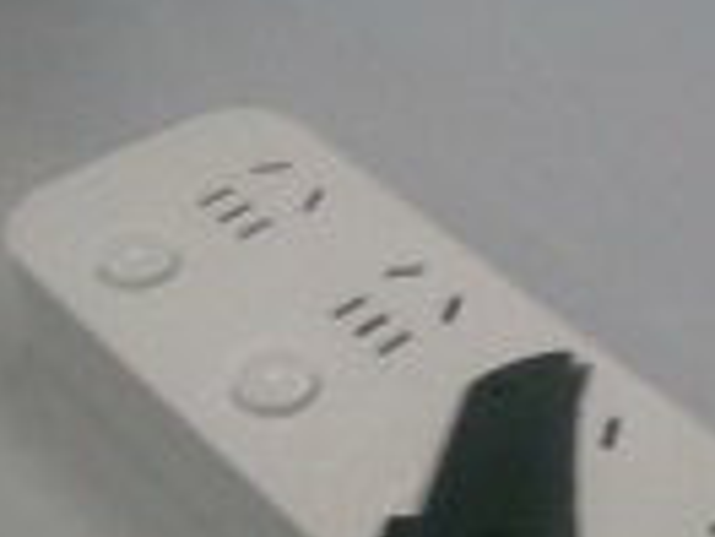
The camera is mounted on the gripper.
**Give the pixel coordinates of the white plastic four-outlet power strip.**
(398, 458)

